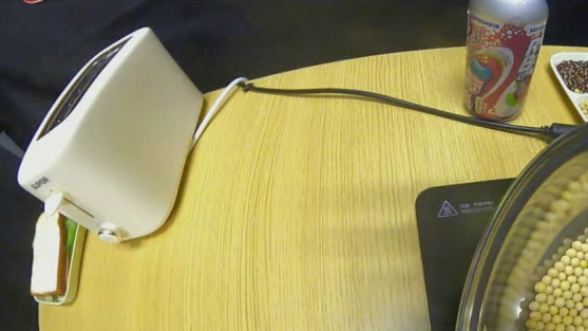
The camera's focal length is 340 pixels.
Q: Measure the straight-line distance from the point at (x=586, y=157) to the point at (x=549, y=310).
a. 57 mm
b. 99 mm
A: b.
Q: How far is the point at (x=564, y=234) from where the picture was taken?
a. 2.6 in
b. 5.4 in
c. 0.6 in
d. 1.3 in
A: b.
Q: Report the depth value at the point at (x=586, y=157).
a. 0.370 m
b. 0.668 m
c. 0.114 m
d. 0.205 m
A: c.
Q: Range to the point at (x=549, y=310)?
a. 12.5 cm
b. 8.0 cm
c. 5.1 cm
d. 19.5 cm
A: a.
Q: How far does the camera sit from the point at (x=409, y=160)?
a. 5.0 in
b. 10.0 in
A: b.
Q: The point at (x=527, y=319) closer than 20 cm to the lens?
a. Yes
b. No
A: a.
